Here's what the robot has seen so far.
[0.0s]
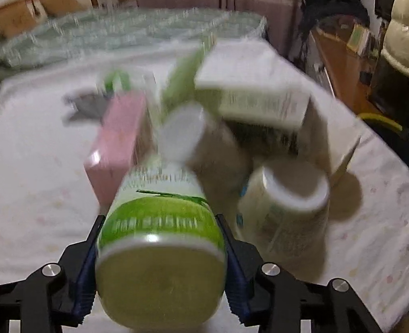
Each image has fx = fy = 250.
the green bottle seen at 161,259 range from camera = 7.8cm
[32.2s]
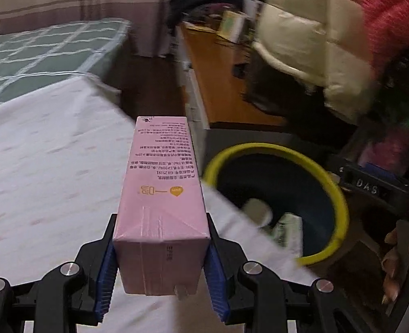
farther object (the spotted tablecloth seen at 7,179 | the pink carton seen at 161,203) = The spotted tablecloth
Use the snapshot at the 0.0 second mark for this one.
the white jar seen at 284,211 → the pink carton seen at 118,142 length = 14.2cm
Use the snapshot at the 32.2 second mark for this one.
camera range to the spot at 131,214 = 10.0cm
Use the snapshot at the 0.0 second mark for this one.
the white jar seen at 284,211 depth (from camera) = 16.0cm
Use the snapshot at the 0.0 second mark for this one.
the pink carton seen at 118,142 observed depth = 19.9cm
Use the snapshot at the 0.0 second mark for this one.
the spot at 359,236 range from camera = 19.9cm
